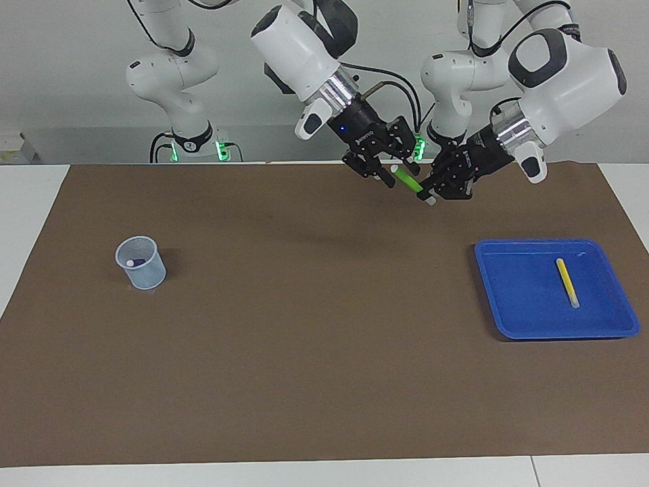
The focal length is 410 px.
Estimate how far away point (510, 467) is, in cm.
77.7
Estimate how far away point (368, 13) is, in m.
1.51
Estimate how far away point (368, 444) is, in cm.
79.8
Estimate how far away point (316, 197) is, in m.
1.17
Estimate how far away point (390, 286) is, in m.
1.00
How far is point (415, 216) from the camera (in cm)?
113.4
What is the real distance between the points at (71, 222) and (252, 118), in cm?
97.5
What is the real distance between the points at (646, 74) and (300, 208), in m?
1.69
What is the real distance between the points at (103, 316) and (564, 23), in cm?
110.8
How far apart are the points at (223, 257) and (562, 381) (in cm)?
81.8
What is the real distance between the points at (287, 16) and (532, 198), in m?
0.88
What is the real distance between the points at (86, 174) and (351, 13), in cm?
90.9
